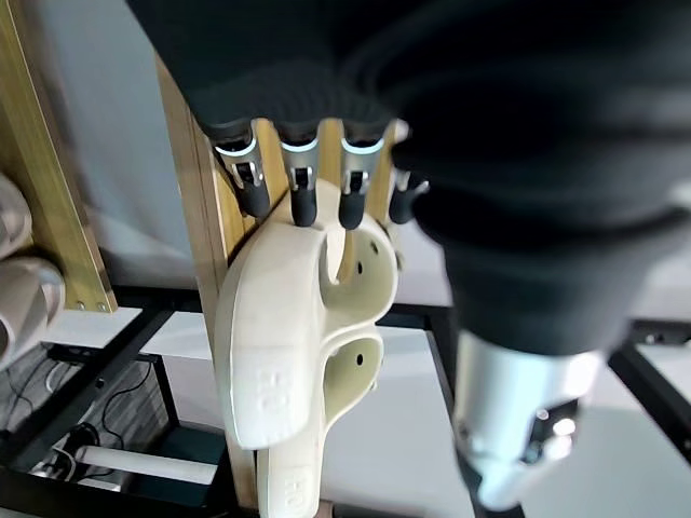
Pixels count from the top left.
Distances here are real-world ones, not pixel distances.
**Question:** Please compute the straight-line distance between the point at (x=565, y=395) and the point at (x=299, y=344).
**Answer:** 80 mm

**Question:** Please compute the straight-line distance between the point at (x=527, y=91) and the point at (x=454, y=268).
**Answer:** 31 mm

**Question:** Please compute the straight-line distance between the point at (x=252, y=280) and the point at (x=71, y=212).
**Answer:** 354 mm

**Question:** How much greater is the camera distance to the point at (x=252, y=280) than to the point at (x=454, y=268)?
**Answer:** 67 mm

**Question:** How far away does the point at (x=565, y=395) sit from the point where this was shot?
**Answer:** 74 mm

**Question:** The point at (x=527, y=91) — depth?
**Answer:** 38 mm

